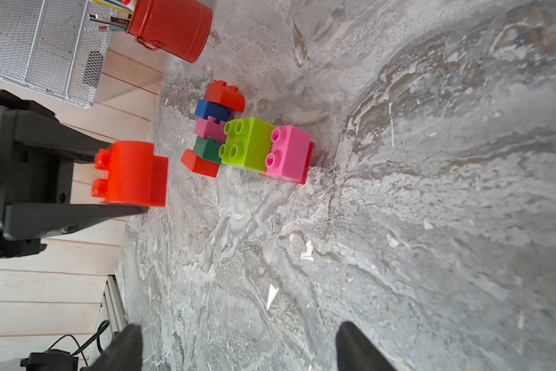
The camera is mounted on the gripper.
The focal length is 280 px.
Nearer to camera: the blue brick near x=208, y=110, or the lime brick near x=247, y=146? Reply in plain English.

Out of the blue brick near x=208, y=110 and the lime brick near x=247, y=146, closest to the camera is the lime brick.

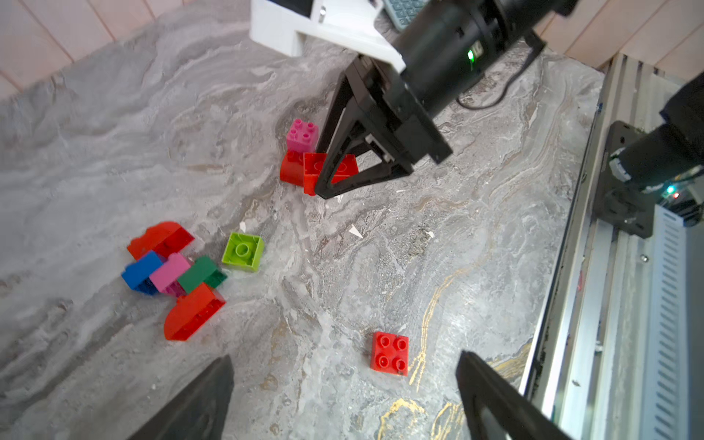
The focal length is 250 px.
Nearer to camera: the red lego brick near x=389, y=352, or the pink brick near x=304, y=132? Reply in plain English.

Out of the red lego brick near x=389, y=352 and the pink brick near x=304, y=132, closest to the camera is the red lego brick.

